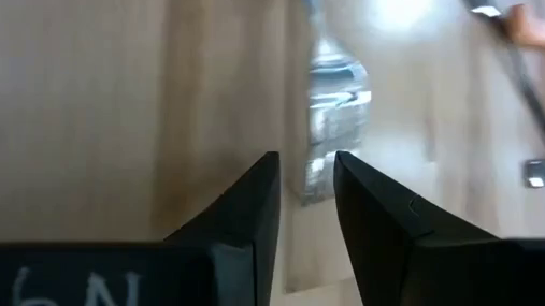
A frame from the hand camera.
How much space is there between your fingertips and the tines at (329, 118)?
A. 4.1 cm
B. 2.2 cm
B
